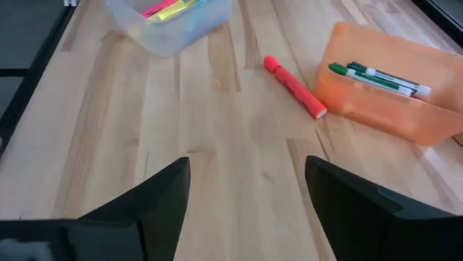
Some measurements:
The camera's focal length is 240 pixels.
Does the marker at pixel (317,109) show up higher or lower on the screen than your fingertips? higher
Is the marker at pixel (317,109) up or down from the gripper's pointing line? down
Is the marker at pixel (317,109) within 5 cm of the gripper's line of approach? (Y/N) N
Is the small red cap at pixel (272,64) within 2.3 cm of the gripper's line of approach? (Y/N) N
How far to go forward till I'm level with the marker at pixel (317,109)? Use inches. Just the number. 8.0
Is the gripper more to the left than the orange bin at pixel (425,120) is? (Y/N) Y
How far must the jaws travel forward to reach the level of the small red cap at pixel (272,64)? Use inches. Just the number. 10.7
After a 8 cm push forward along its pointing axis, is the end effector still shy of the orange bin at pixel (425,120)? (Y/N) Y
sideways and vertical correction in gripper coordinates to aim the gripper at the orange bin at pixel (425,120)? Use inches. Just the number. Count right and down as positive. 8.7, 1.2
